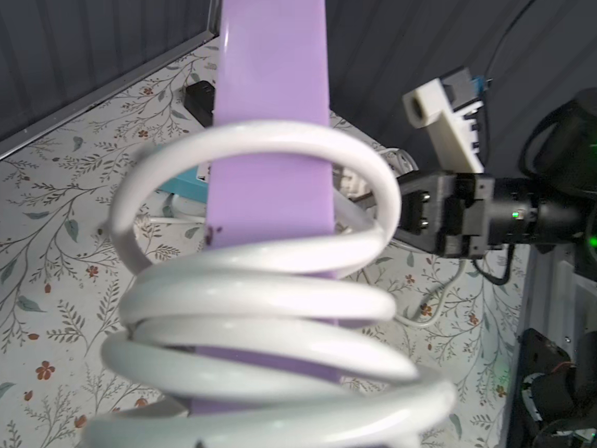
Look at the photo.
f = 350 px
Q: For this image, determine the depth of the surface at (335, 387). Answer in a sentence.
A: Seen from the camera, the surface at (335, 387) lies at a depth of 66 millimeters.
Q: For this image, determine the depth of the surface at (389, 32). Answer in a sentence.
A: Seen from the camera, the surface at (389, 32) lies at a depth of 611 millimeters.
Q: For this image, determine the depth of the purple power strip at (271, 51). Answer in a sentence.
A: Seen from the camera, the purple power strip at (271, 51) lies at a depth of 97 millimeters.
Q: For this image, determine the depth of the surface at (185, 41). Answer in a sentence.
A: Seen from the camera, the surface at (185, 41) lies at a depth of 689 millimeters.
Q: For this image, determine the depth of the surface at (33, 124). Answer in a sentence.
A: Seen from the camera, the surface at (33, 124) lies at a depth of 465 millimeters.
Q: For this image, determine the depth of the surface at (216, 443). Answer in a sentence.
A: Seen from the camera, the surface at (216, 443) lies at a depth of 59 millimeters.
